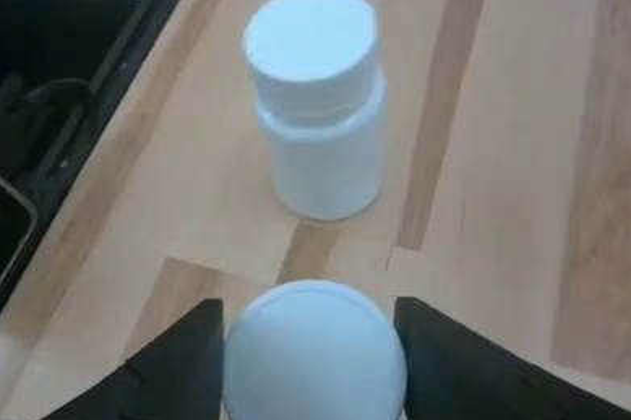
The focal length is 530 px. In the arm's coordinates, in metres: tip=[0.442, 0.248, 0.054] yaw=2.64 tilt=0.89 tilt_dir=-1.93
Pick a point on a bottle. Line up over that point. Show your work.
Bottle: pixel (310, 33)
Going straight down, the gripper lands at: (309, 318)
Error right in the image: about 0.004 m
Error up in the image: about 0.075 m
Image right, in the arm's axes = (cos(yaw), sin(yaw)) = (cos(2.64), sin(2.64)) = (-0.877, 0.481)
Image up, in the arm's axes = (-sin(yaw), cos(yaw)) = (-0.481, -0.877)
Move = error right * image right + error up * image up = 0.004 * (-0.877, 0.481) + 0.075 * (-0.481, -0.877) = (-0.040, -0.064) m
Goal = tip + move = (0.442, 0.248) + (-0.040, -0.064) = (0.402, 0.184) m
Length of the move = sqrt((-0.040)^2 + (-0.064)^2) = 0.075 m
Lined up before moving (within 0.02 m)? 0.075 >= 0.02, so no
